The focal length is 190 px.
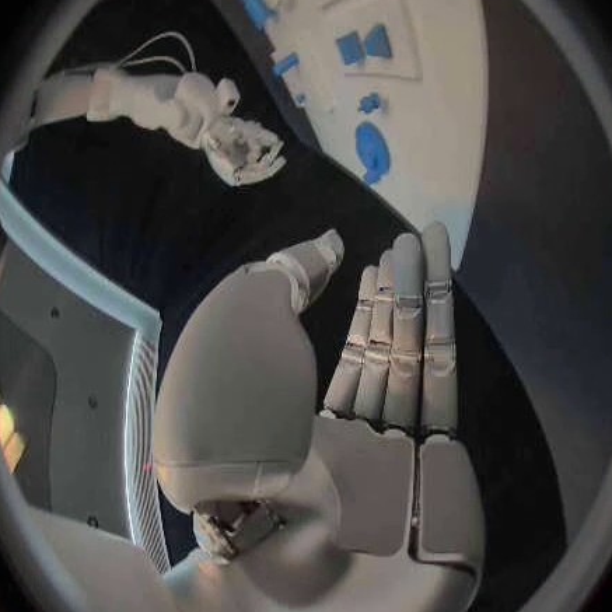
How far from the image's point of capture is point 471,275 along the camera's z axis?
15.6cm

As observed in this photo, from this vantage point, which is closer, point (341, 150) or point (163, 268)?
point (341, 150)

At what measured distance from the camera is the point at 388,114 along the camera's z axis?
13.7cm

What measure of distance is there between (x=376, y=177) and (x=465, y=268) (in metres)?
0.147

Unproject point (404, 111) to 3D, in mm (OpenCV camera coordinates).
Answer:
(83, -135, 116)

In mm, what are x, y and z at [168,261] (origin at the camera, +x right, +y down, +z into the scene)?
(-956, -249, 1106)

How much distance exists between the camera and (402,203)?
22.2 cm

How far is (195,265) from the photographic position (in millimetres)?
1170

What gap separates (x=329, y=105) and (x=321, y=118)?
0.065 meters

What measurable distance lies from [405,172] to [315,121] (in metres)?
0.245

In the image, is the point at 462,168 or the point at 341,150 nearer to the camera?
the point at 462,168

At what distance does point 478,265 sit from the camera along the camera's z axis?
0.137m

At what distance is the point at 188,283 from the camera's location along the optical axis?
1.211 meters

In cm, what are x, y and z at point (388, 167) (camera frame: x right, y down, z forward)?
(10.1, -13.8, 19.7)

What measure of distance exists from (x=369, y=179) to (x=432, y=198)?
100 mm

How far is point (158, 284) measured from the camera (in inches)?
47.95

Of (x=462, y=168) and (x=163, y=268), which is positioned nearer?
(x=462, y=168)

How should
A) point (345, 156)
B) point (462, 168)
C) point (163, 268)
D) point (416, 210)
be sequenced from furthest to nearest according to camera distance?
1. point (163, 268)
2. point (345, 156)
3. point (416, 210)
4. point (462, 168)

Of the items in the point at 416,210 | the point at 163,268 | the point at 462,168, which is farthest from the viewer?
the point at 163,268

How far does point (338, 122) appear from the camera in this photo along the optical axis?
0.240 metres

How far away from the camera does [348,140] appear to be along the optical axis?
0.833 feet

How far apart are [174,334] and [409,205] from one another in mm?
1421

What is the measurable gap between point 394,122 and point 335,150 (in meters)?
0.222
